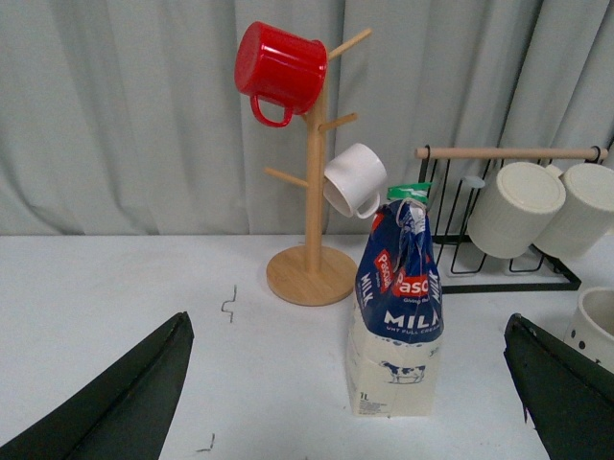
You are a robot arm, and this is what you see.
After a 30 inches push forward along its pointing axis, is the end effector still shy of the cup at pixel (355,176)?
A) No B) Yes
A
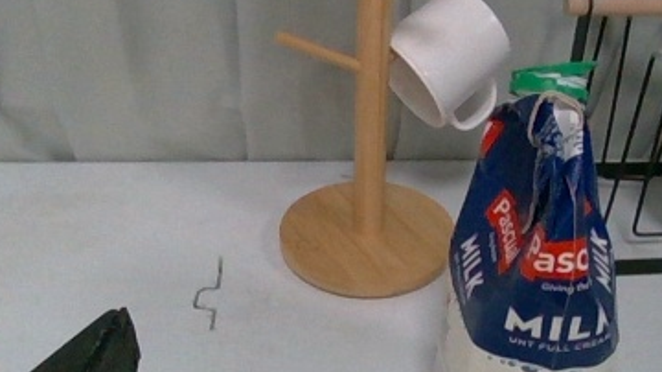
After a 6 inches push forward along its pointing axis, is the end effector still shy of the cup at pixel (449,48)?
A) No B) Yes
B
